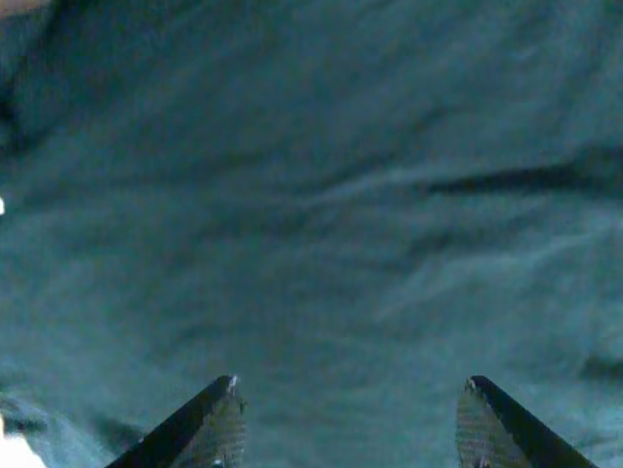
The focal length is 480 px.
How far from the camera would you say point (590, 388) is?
0.761 ft

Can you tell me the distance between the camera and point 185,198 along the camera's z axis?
297 millimetres

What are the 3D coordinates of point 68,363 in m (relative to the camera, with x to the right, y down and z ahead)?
(-0.204, 0.108, 0.418)

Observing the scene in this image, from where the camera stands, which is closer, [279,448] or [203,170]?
[203,170]

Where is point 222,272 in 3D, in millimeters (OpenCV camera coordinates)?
(-56, 24, 307)

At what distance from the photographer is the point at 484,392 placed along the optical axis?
80mm

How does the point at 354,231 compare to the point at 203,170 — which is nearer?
the point at 354,231

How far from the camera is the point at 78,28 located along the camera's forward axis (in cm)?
28.2

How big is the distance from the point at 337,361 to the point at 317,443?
7.5 cm

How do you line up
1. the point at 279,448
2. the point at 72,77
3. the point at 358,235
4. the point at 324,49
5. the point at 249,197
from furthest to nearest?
1. the point at 279,448
2. the point at 72,77
3. the point at 249,197
4. the point at 358,235
5. the point at 324,49

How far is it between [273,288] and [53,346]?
237 mm

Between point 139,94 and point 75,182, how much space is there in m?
0.090

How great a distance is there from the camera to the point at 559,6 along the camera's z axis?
0.587ft

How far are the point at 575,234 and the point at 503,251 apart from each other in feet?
0.109

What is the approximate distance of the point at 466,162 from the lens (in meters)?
0.217

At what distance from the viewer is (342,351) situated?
0.951ft

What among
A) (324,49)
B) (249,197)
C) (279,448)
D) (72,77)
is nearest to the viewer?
(324,49)

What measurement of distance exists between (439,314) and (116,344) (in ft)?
0.839

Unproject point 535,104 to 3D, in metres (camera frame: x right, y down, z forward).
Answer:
(0.096, -0.056, 0.196)

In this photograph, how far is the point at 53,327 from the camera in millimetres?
407

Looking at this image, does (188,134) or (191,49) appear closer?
(191,49)

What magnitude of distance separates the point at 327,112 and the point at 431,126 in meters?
0.053

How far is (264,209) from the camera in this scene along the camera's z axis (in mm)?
275
